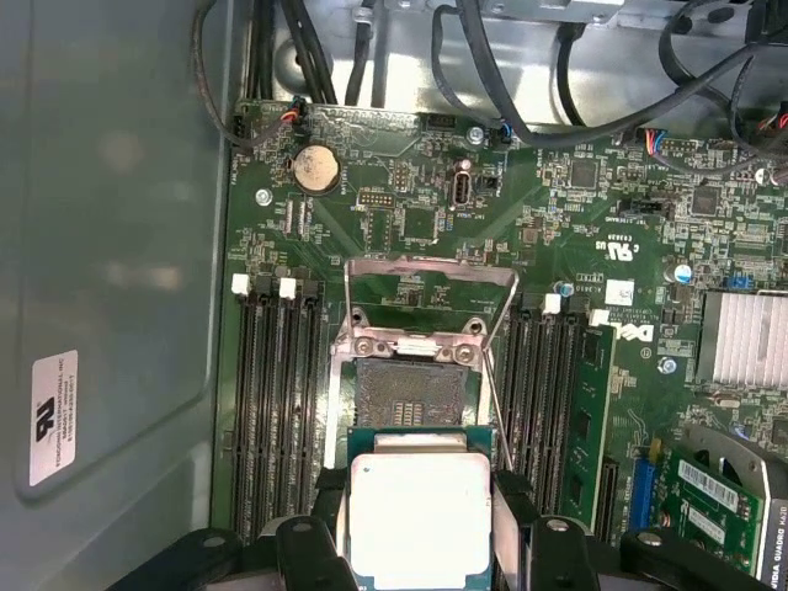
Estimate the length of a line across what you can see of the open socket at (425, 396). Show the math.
True size ≈ 5.2 cm
Edges: (355, 392), (466, 399)
Size in pixels = √((466 − 355)² + (399 − 392)²) = 111 px
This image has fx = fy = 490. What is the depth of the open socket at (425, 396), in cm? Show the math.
Distance from the camera = focal length × true size ÷ size in pixels = 490 × 5.2 ÷ 111 = 23.0 cm
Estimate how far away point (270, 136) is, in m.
0.211
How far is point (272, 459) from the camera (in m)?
0.233
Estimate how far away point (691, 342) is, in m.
0.233
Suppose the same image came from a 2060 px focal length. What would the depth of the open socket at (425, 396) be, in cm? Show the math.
Distance from the camera = focal length × true size ÷ size in pixels = 2060 × 5.2 ÷ 111 = 96.5 cm
